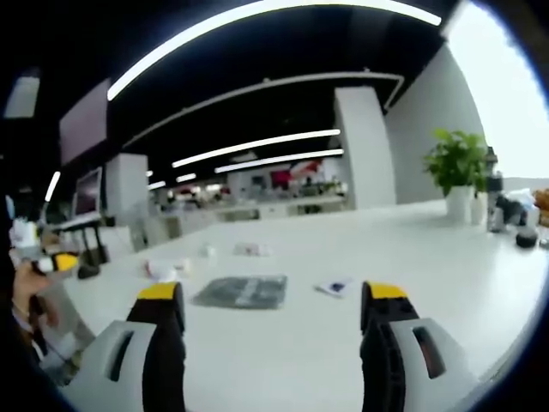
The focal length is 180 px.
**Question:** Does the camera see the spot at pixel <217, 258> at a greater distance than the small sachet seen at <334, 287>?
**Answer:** Yes.

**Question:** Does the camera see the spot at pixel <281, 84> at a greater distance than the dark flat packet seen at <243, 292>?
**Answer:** Yes.

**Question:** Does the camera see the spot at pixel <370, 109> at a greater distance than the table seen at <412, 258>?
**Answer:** Yes.

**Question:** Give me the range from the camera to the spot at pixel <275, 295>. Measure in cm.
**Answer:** ~27.7 centimetres.

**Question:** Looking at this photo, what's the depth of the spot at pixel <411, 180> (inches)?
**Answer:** ~109.5 inches.

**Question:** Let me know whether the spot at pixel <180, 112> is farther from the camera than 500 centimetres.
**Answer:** No.

